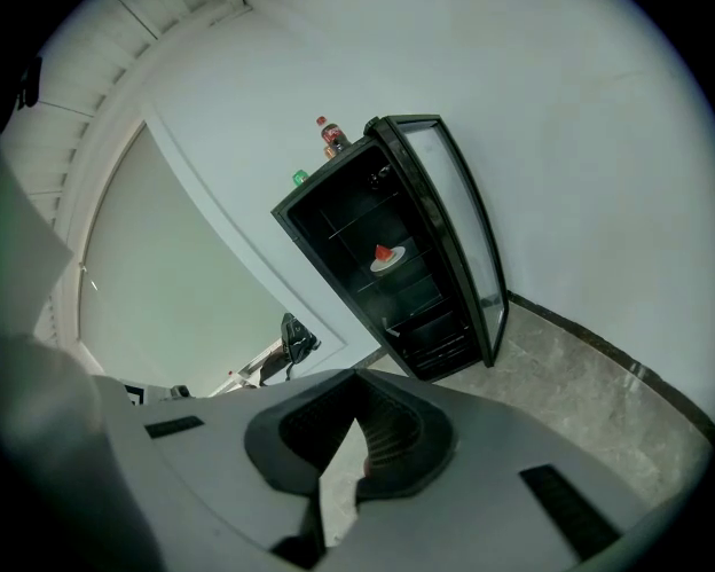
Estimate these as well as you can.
Quick one: depth of the spot at pixel (252, 324)?
Answer: The camera is 40.2 in from the spot at pixel (252, 324).
Quick one: depth of the spot at pixel (441, 314)?
Answer: The camera is 32.9 in from the spot at pixel (441, 314).
Quick one: depth of the spot at pixel (295, 319)?
Answer: The camera is 39.9 in from the spot at pixel (295, 319).
